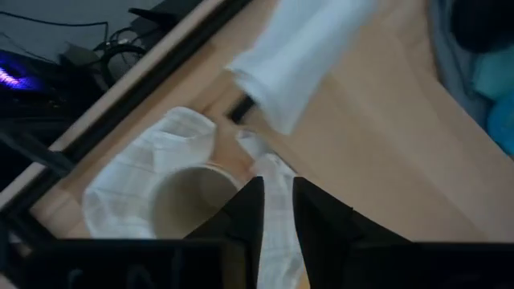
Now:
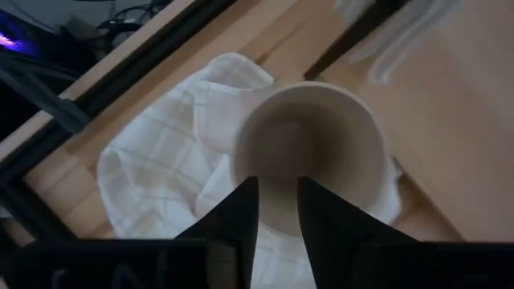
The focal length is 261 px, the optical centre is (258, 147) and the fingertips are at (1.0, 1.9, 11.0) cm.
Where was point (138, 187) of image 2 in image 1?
[114, 217]
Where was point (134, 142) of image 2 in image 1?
[109, 182]
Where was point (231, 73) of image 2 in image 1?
[182, 123]
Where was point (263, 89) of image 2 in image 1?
[208, 134]
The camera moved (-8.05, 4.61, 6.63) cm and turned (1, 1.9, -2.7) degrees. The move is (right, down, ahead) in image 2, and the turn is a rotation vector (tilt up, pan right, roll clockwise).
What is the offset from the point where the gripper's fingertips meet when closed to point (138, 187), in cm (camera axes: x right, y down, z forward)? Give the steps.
In image 1: (114, 217)
Lens distortion: small
With the camera's turn undone = (114, 217) rotated by (-1, -1.9, 2.7) degrees = (98, 216)
Shift in x = 98 − 138 = -40 px
Pixels from centre = 98 − 258 = -160 px
Depth = (focal length × move right − pixels from centre × move ahead) / shift = (261 × (-8.05) − (-160) × 6.63) / (-40) = (-2101.05 − (-1060.8)) / (-40) = -1040.25 / (-40) = 26.0 cm
Right of the camera = (x − centre x) × depth / focal length = (138 − 258) × 26.0 / 261 = -12.0 cm
Down from the camera = (y − centre y) × depth / focal length = (187 − 147) × 26.0 / 261 = 4.0 cm
From the fingertips = (right, down, depth) − fingertips = (-12.0, 4.0, 26.0) − (1.0, 1.9, 11.0) = (-13.0, 2.1, 15.0) cm
Would closing now pinch that exact spot? no
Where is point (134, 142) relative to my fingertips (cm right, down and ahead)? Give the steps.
In image 1: (109, 182)
Lens distortion: small
With the camera's turn undone = (109, 182) rotated by (-1, -1.9, 2.7) degrees = (95, 180)
Shift in x = 95 − 134 = -39 px
Pixels from centre = 95 − 258 = -163 px
Depth = (focal length × move right − pixels from centre × move ahead) / shift = (261 × (-8.05) − (-163) × 6.63) / (-39) = (-2101.05 − (-1080.69)) / (-39) = -1020.36 / (-39) = 26.2 cm
Right of the camera ≈ -12.6 cm
Down from the camera ≈ -0.5 cm
From the fingertips = (right, down, depth) − fingertips = (-12.6, -0.5, 26.2) − (1.0, 1.9, 11.0) = (-13.6, -2.4, 15.2) cm
Would closing now pinch that exact spot? no
